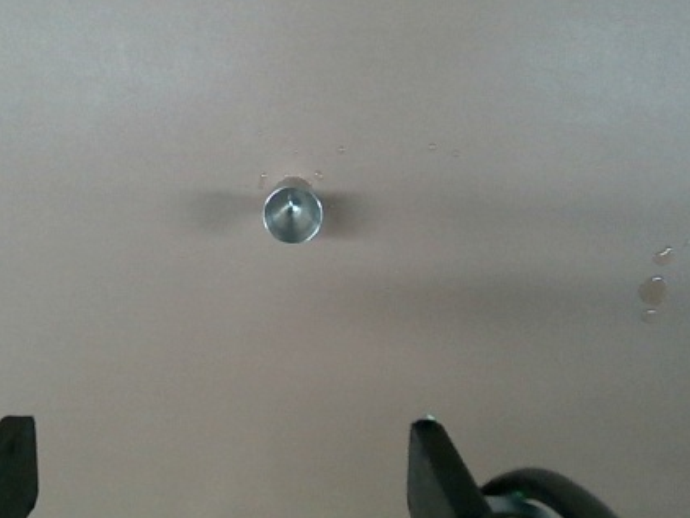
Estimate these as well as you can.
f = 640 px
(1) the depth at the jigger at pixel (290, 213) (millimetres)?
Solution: 621 millimetres
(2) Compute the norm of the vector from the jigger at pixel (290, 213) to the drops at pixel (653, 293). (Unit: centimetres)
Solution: 37.2 centimetres
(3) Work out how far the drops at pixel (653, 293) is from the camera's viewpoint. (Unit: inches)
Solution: 24.7 inches
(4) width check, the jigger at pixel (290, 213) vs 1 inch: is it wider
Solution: yes
